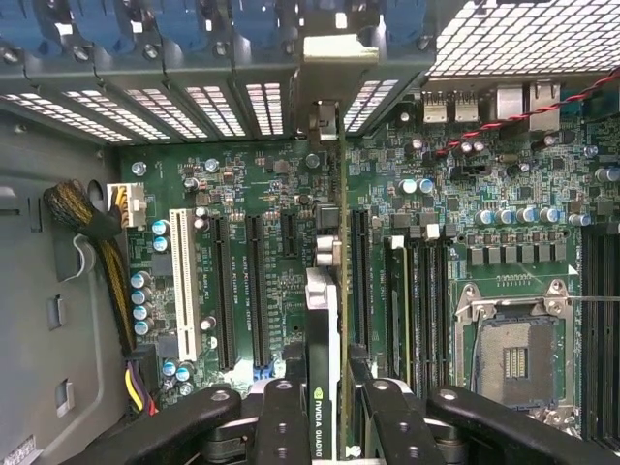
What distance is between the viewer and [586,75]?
195 mm

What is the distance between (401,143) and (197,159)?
4.78 inches

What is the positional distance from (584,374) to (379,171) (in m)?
0.184

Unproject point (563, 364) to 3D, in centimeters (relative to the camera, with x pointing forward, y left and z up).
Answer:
(23.9, -16.1, -8.1)

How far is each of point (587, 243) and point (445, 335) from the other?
10.5cm

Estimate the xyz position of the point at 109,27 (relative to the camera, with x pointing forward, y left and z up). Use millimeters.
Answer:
(101, 53, 56)

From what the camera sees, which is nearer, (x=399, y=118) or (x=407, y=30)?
(x=407, y=30)

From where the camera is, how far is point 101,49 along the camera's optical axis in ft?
0.363

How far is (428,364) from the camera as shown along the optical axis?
234 millimetres

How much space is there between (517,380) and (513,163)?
13.6cm

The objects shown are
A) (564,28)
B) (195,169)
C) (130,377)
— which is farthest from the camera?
(195,169)

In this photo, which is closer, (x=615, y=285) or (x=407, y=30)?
(x=407, y=30)

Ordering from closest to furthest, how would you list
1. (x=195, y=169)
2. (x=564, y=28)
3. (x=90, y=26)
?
(x=90, y=26)
(x=564, y=28)
(x=195, y=169)

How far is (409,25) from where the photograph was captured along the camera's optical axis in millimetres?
107

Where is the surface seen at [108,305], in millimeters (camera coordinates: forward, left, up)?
(213, 113, -38)

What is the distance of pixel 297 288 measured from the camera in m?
0.229

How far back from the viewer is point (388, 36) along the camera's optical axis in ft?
0.370

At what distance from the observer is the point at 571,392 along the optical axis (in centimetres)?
24.1

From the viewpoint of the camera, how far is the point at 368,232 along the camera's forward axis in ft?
0.742

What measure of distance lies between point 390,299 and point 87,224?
6.52 inches

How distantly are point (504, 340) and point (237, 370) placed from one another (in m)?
0.166

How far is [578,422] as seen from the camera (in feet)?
0.792
